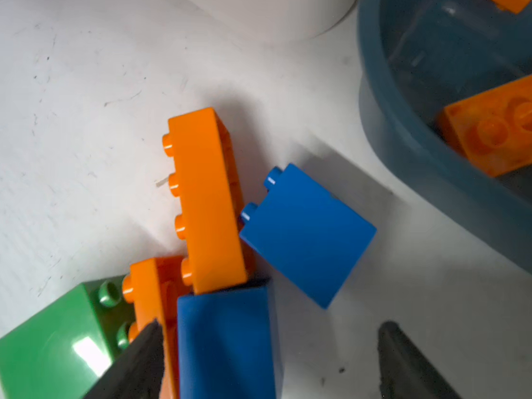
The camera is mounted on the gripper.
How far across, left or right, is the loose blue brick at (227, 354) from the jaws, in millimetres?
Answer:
14 millimetres left
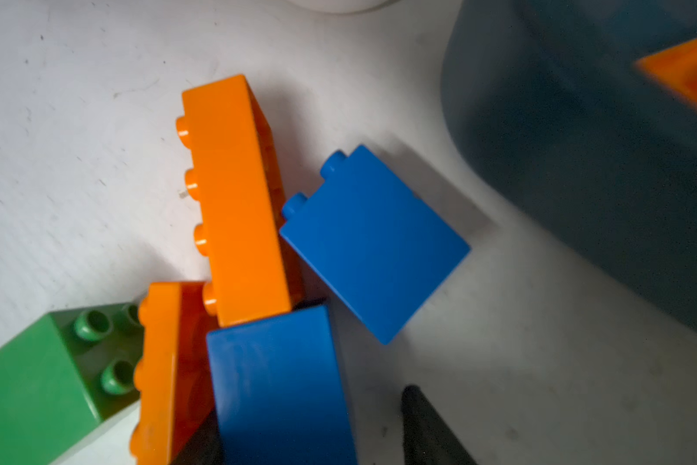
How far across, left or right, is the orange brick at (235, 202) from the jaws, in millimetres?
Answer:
22 millimetres left
